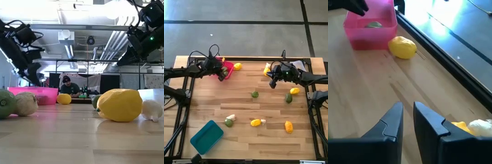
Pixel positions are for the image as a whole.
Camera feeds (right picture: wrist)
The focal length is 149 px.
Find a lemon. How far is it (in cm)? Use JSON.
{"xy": [402, 46], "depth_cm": 34.0}
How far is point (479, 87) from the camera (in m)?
0.302
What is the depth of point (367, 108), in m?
0.279
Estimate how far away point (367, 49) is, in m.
0.389
